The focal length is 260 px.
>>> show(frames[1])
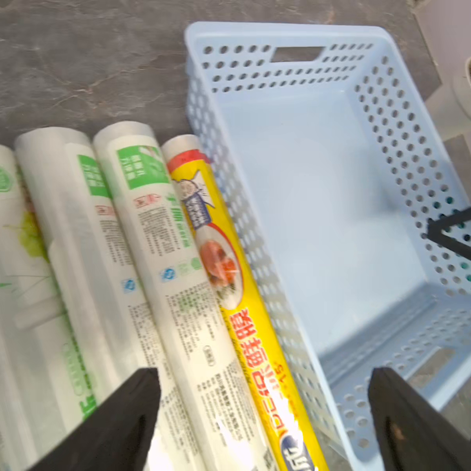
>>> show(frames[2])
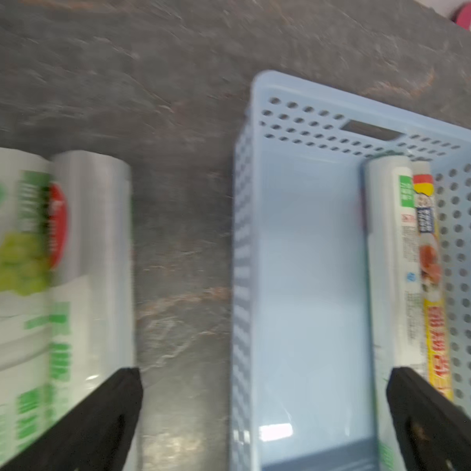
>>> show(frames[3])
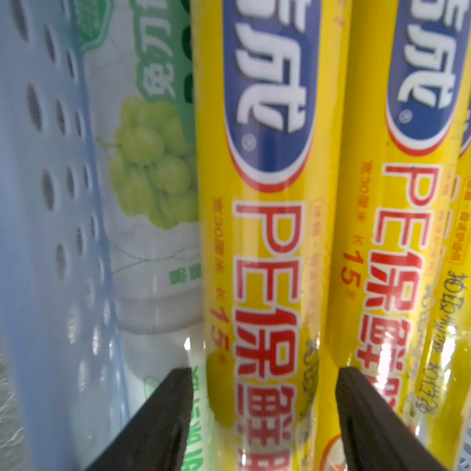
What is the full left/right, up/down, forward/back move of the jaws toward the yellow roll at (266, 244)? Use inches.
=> Right 0.1 inches; up 2.3 inches; back 0.4 inches.
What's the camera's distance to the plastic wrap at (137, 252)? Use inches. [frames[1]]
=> 7.5 inches.
